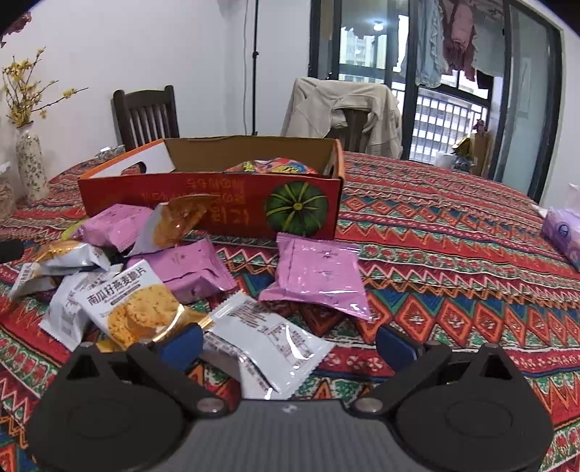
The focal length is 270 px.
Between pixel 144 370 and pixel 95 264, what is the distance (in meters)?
0.174

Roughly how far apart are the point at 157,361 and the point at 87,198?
313 millimetres

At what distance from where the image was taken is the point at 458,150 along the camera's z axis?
3.012 metres

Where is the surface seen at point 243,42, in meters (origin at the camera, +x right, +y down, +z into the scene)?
(-0.326, -1.524, 1.393)

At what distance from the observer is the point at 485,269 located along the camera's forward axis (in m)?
0.238

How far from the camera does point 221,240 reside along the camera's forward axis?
267 millimetres

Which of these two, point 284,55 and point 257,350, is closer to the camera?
point 257,350

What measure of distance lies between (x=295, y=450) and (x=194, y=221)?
0.701ft

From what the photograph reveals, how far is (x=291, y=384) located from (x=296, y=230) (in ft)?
0.507

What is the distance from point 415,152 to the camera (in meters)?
3.261

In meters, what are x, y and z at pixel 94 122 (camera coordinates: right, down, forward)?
(-0.663, -0.473, 0.640)

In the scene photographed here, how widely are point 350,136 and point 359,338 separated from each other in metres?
1.120

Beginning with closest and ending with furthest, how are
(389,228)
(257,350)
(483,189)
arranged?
(257,350)
(389,228)
(483,189)

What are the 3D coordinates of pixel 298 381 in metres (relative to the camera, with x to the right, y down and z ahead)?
(0.004, 0.065, 0.138)

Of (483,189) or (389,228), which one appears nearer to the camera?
(389,228)

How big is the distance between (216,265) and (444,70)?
2.732 metres

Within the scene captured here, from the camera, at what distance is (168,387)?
0.061 metres

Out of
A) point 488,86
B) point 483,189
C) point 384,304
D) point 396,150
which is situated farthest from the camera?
point 488,86

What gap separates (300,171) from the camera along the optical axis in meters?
0.272

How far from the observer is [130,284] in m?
0.151

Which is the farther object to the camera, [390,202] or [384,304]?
[390,202]

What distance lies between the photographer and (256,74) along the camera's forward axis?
145.1 centimetres

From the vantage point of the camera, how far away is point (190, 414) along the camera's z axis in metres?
0.053
